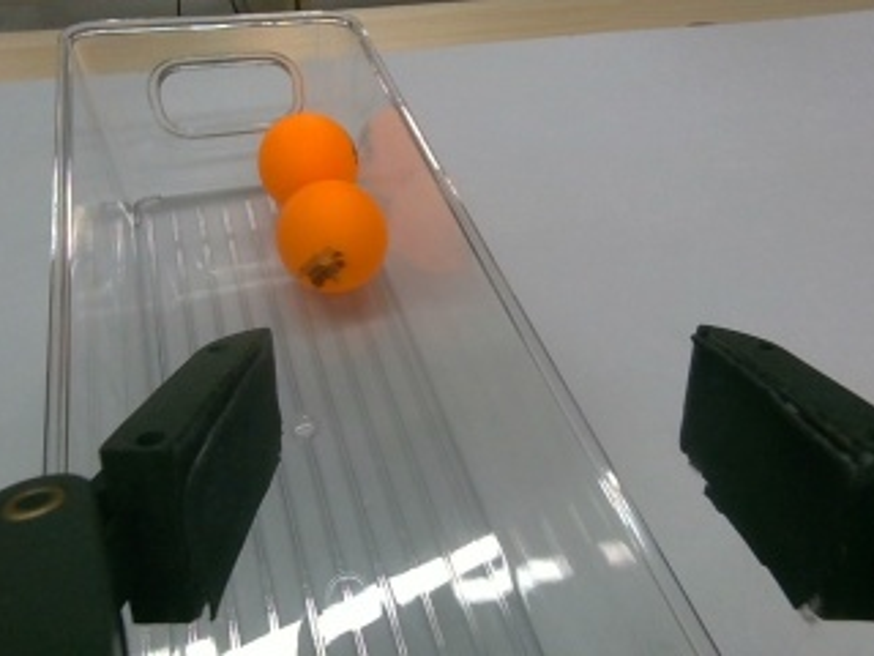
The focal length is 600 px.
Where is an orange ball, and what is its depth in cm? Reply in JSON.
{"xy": [331, 225], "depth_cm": 20.0}
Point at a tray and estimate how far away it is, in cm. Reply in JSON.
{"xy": [449, 539], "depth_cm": 17.9}
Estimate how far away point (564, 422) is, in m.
0.12
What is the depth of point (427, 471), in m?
0.19
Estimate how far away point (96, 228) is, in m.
0.24
